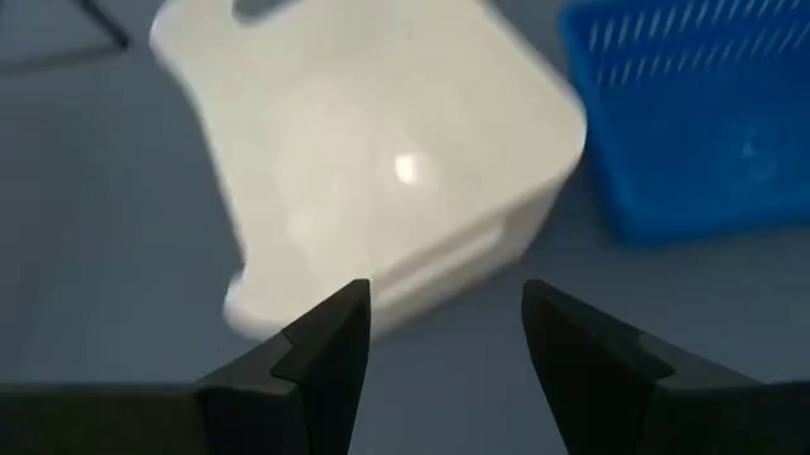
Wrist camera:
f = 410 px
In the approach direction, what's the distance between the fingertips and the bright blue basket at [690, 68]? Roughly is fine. 0.14 m along the approach axis.
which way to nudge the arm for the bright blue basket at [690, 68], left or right My answer: right.
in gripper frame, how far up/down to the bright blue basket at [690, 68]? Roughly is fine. Go 0.06 m up.
